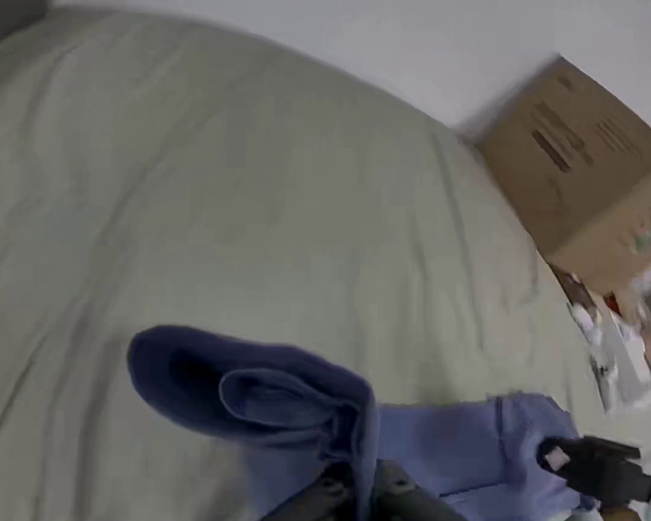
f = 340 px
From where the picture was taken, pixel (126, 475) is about 186 mm away.
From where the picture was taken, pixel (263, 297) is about 339 mm away.
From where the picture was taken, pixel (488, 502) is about 270 mm away.
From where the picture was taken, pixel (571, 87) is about 840 mm away.
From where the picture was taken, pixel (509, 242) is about 745 mm away.
